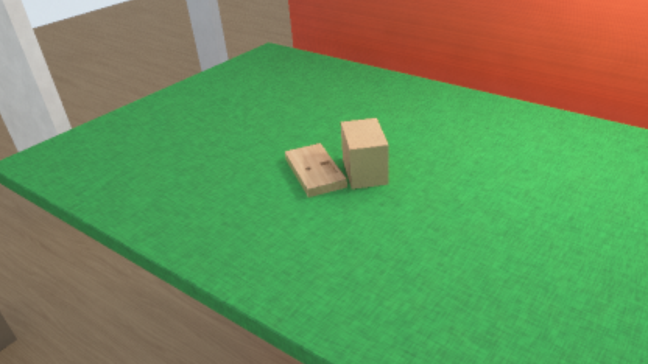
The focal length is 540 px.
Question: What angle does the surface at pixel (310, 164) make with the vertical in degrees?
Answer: 90 degrees.

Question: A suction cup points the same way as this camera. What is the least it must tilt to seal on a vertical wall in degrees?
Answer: 34 degrees.

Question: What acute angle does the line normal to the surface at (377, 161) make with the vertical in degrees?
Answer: 90 degrees.

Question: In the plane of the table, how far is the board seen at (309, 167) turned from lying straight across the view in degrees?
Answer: 70 degrees.

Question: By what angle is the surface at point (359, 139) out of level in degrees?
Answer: 1 degree.

